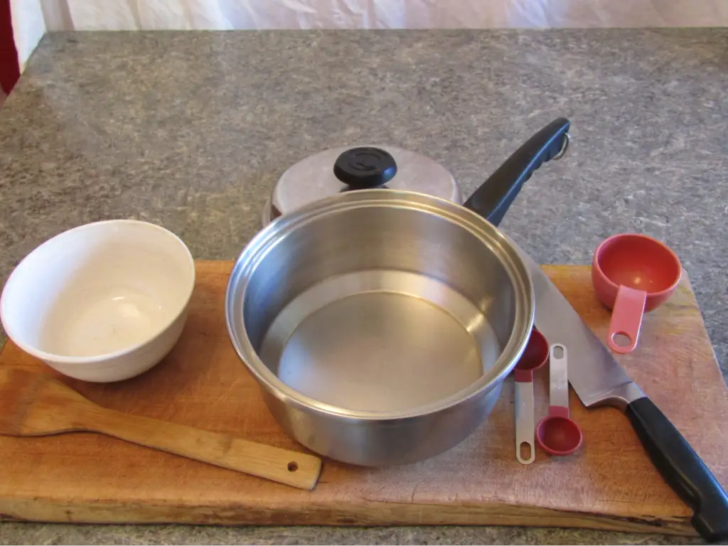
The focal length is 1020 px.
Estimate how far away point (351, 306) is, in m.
0.792
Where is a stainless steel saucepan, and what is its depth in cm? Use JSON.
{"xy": [386, 311], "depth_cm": 78.9}
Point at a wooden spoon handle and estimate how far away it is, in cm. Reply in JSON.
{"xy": [210, 448], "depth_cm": 70.1}
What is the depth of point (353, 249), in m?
0.797
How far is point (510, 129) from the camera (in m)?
1.037
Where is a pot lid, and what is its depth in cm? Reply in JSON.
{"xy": [360, 176], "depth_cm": 79.4}
